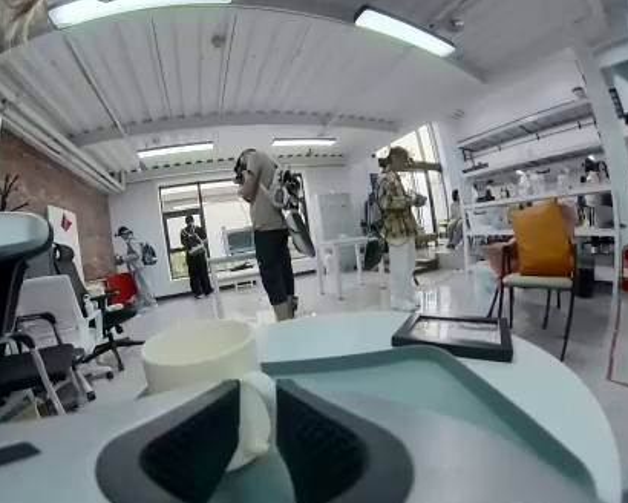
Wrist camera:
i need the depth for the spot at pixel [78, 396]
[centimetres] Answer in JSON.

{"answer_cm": 81.7}

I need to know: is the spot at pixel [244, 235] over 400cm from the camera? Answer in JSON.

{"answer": false}

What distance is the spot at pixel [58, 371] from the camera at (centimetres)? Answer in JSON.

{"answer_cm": 53.3}

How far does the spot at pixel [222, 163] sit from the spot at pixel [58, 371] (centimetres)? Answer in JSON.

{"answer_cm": 487.7}

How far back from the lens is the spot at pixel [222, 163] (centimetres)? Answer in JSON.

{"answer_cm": 463.9}

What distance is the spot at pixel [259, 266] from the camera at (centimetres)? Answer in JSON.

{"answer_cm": 187.8}

